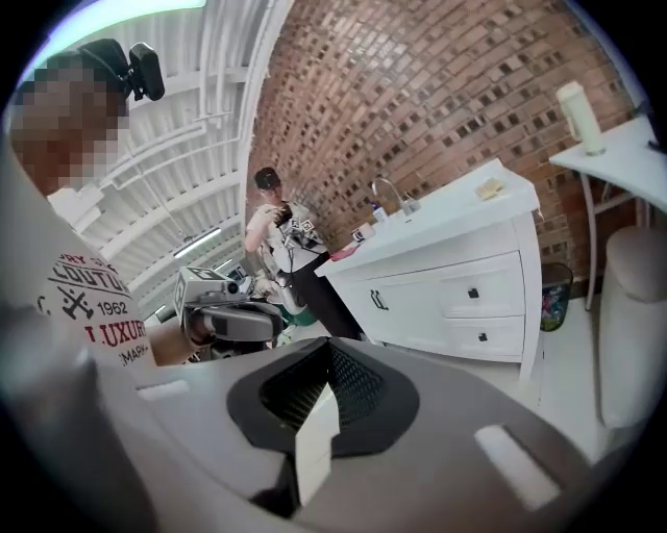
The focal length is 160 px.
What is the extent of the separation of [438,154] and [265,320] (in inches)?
40.19

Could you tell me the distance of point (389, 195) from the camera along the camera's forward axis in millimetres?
1008

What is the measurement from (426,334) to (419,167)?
930mm

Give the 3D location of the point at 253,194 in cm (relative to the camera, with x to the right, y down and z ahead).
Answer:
(-162.8, -142.9, 280.8)

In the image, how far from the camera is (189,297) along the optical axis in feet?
0.519

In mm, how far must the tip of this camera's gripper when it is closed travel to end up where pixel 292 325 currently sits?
2963

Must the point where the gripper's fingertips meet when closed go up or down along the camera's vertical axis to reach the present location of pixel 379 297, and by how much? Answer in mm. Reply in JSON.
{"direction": "down", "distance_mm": 120}

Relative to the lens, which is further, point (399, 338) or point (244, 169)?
point (244, 169)

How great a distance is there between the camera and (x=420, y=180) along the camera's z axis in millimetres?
800

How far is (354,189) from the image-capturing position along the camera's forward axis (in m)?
1.182

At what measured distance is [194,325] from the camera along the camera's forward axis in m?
0.156

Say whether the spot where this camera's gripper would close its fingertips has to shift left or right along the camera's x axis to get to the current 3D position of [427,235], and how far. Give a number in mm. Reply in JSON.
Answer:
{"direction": "right", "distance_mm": 274}

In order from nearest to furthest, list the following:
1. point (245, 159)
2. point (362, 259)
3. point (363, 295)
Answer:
point (362, 259)
point (363, 295)
point (245, 159)

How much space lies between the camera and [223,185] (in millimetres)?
2853

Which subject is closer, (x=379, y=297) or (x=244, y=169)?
(x=379, y=297)

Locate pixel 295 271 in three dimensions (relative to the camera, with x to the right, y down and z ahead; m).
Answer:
(-0.299, 0.048, 1.178)

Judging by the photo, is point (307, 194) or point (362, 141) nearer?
point (362, 141)

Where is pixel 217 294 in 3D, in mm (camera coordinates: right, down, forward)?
(-164, 41, 188)

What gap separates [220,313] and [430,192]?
106.8 centimetres

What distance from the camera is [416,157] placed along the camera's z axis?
0.735m

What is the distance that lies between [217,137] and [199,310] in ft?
10.513

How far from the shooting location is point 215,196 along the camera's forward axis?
3.182m

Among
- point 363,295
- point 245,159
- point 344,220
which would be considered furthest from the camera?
point 245,159

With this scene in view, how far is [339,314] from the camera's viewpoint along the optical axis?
49.37 inches

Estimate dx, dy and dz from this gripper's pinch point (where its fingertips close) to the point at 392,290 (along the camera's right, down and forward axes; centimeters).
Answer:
(28.1, 7.1, 60.9)

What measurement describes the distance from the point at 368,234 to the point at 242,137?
2356mm

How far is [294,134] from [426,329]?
1.852m
